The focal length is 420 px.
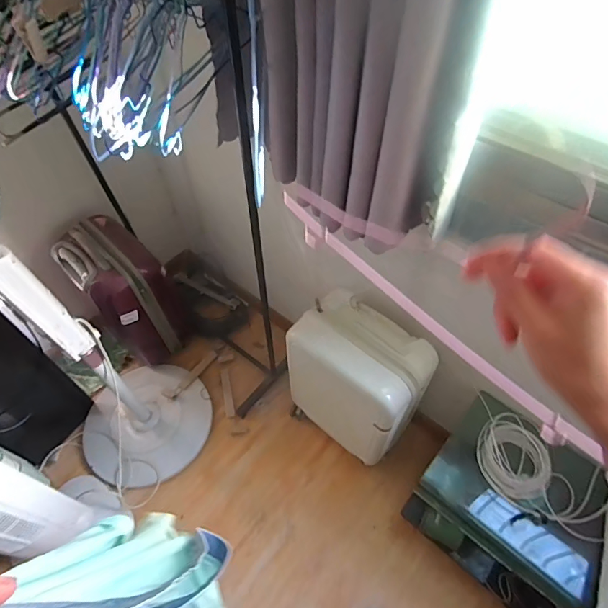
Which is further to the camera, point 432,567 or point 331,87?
point 432,567

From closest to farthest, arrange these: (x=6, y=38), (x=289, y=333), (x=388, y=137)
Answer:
(x=388, y=137), (x=6, y=38), (x=289, y=333)

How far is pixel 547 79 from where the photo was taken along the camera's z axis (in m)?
0.987

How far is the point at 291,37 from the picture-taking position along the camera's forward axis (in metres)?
0.645

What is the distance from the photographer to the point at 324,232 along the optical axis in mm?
413

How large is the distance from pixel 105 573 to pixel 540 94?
4.038 ft

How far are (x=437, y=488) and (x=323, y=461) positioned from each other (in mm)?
432

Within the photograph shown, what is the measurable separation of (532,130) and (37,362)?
1.306m

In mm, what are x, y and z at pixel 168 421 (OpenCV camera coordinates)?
(-436, 378, 1352)

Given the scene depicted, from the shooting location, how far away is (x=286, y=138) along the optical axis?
0.810 meters

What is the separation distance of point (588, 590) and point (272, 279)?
3.487ft

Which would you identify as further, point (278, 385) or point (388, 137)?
point (278, 385)

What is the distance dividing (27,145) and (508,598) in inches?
69.75

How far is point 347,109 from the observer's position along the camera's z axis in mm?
636

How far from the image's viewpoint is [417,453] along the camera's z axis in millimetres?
1343

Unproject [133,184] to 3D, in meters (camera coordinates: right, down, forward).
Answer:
(-0.614, -0.430, 1.518)

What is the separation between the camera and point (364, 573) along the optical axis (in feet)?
3.837

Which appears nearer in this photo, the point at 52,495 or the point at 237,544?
the point at 52,495

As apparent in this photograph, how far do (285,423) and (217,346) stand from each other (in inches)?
15.16

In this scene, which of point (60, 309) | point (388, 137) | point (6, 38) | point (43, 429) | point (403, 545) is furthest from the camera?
point (43, 429)

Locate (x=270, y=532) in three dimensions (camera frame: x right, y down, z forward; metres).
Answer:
(-0.098, 0.666, 1.226)

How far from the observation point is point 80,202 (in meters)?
1.380

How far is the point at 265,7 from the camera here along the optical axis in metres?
0.653
